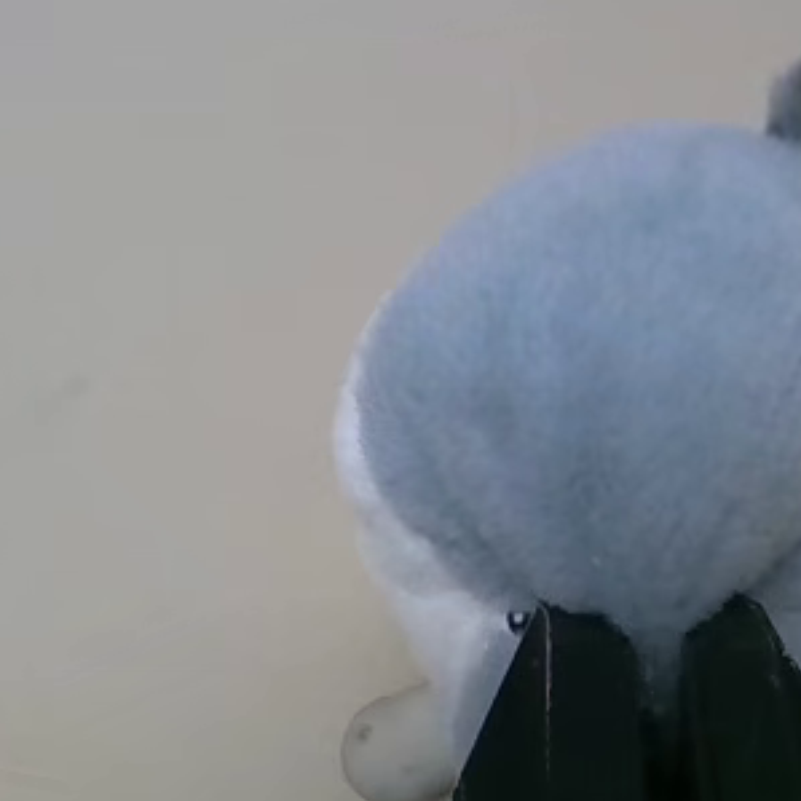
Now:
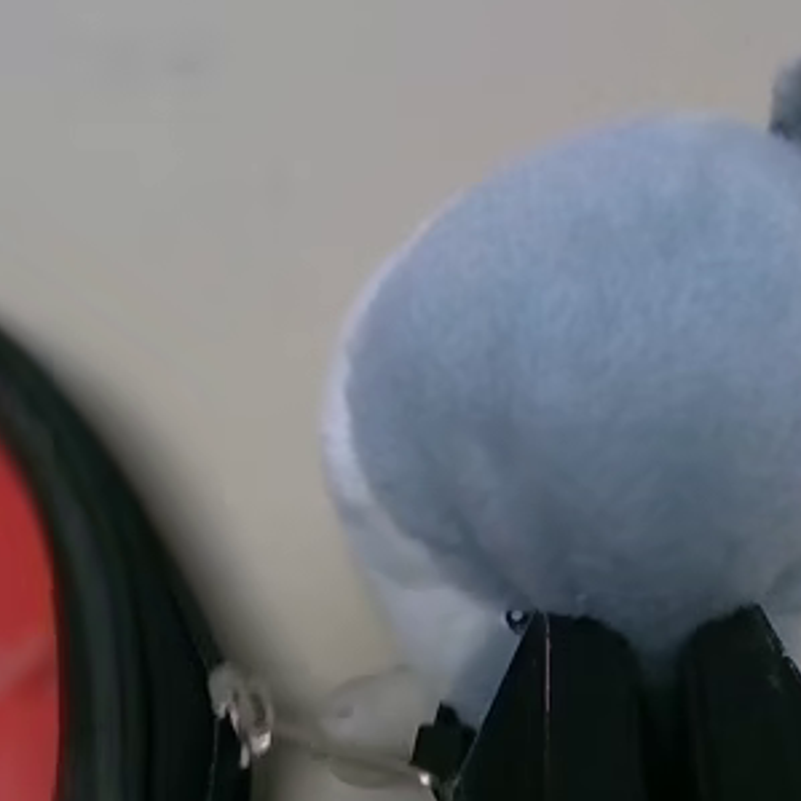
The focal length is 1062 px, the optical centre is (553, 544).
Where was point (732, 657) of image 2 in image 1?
on the gripper
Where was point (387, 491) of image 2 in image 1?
moved
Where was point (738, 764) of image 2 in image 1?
on the gripper
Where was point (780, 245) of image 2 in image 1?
moved
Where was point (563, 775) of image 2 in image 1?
on the gripper
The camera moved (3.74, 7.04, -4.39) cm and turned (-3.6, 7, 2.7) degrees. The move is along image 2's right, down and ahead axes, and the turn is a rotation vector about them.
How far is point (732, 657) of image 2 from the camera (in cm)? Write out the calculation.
In image 1: it moves with the camera, so can't triangulate
Depth by eye ≈ 10.4 cm
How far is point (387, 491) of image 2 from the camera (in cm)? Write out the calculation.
In image 1: it moved, so can't triangulate
Depth by eye ≈ 12.5 cm
